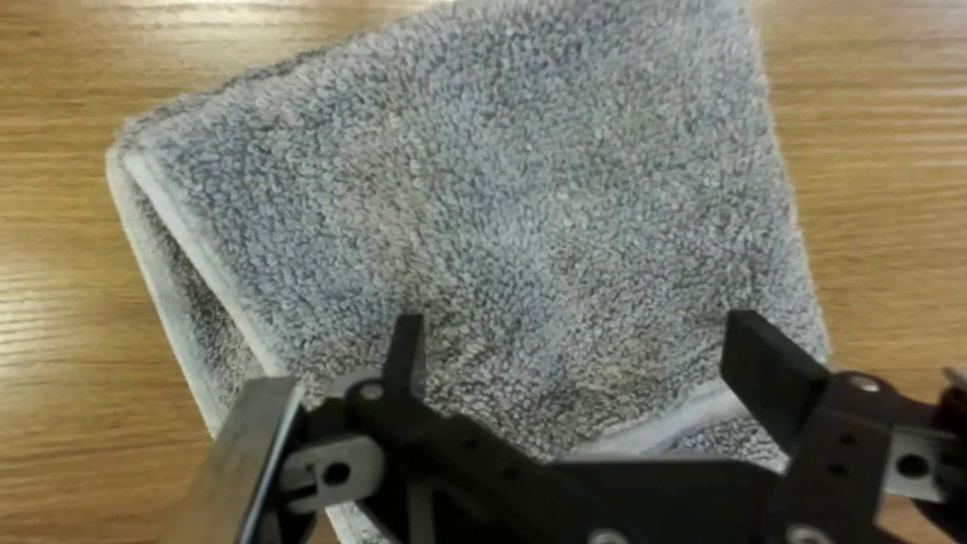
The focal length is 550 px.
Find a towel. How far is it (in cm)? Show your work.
Location: (498, 168)
Edge pixels: (125, 231), (799, 231)
Span in pixels = 799 - 125 = 674 px
True span: about 20.0 cm
Distance from the camera = focal length * true span / span in pixels = 550 * 20.0 / 674 = 16.3 cm
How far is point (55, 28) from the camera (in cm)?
14.6
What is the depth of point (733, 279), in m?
0.178
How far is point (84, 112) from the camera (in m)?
0.152
